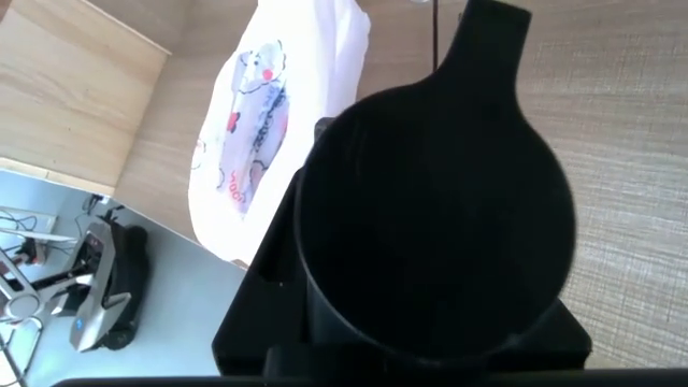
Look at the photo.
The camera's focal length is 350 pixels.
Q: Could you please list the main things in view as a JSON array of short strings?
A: ["white plastic bag with printed pictures", "large black rounded object", "wood-grain surface", "light wooden panel", "black and silver equipment on the floor", "grey floor"]
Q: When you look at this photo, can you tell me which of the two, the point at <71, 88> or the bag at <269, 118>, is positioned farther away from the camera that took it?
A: point at <71, 88>
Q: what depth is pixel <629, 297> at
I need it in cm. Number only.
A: 23.9
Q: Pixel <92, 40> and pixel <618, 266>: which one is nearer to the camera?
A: pixel <618, 266>
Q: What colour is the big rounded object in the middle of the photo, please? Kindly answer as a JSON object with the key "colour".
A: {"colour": "black"}
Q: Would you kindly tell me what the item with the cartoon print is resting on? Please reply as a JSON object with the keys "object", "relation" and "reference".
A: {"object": "bag", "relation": "on", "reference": "wood-grain surface"}
